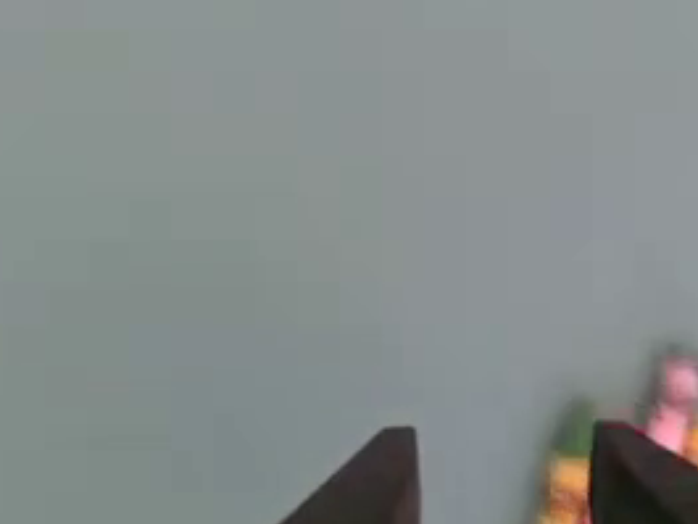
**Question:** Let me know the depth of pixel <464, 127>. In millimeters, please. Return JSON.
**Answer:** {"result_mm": 174}

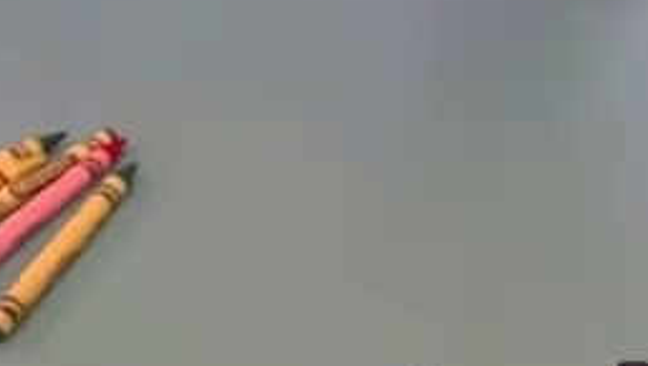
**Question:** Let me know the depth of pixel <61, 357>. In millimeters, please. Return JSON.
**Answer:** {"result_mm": 253}

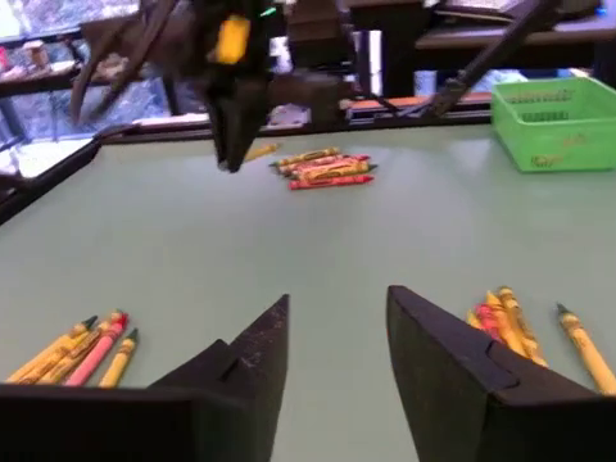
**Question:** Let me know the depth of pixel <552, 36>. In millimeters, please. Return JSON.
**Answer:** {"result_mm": 702}

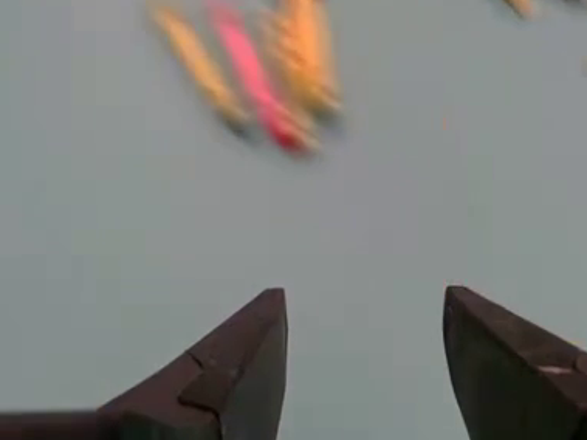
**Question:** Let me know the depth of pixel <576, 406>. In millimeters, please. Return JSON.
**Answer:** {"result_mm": 58}

